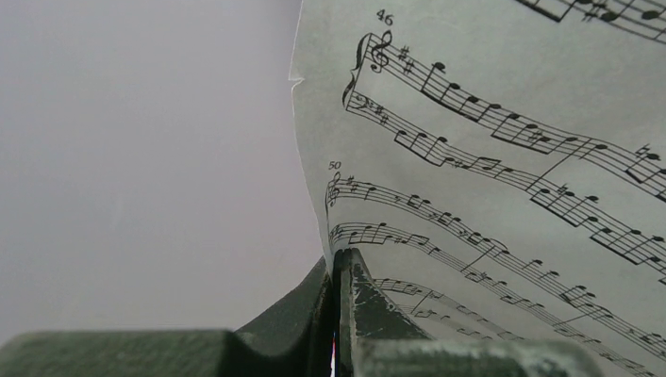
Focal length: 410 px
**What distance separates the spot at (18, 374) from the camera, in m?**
~0.034m

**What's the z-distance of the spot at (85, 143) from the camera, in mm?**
~321mm

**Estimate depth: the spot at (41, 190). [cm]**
~30.3cm

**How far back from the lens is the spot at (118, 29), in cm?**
~34.3cm

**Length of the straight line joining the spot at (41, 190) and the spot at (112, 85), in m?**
~0.096m

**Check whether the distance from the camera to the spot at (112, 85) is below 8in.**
no

